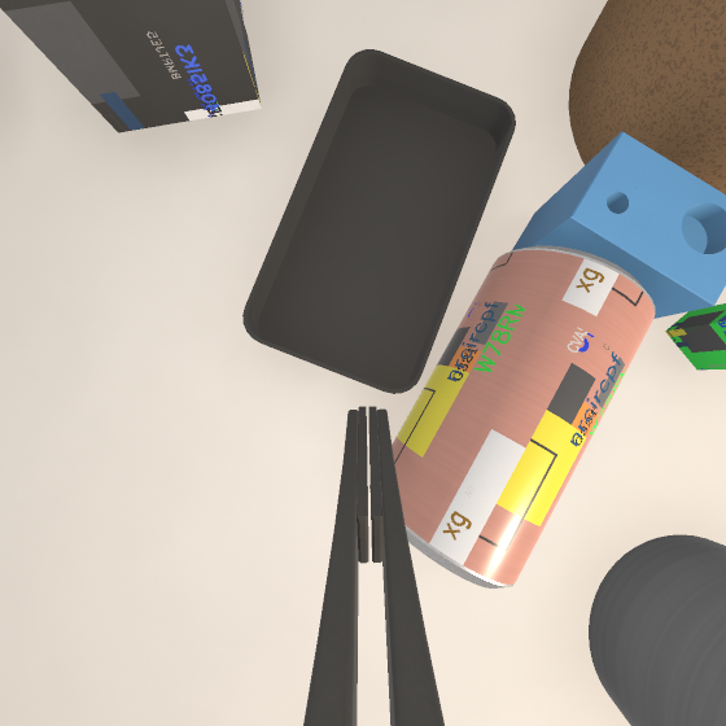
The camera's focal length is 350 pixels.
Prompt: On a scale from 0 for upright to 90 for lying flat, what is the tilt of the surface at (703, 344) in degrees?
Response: Around 0°

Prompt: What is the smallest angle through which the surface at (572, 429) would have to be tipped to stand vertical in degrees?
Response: Around 68°

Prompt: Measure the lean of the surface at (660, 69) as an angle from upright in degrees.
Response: Around 4°

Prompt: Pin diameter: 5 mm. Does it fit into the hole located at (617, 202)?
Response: Yes

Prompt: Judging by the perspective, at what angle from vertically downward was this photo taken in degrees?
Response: Around 3°

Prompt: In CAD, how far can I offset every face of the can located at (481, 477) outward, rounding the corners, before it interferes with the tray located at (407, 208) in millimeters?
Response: Around 4 mm

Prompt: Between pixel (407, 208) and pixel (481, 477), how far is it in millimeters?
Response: Around 140 mm

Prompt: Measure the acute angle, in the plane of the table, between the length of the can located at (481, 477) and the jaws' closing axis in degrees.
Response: Around 59°

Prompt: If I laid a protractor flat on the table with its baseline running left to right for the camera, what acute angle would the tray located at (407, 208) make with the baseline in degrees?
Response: Around 69°

